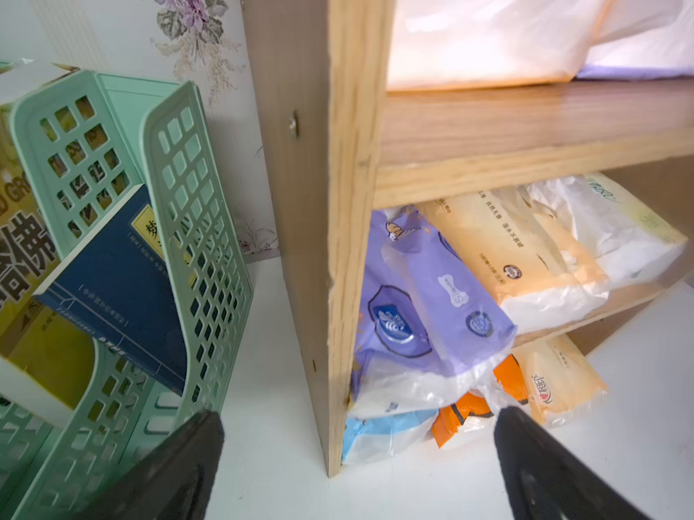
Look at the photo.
pixel (84, 112) distance from viewpoint: 24.0 cm.
viewer distance to pixel (611, 466): 30.9 cm.
pixel (133, 135) distance to camera: 27.5 cm.
estimated depth of pixel (14, 158): 19.8 cm.
nearer to lens (pixel (148, 310) / pixel (461, 34)): Pixel (461, 34).
depth reading for pixel (509, 434): 8.6 cm.
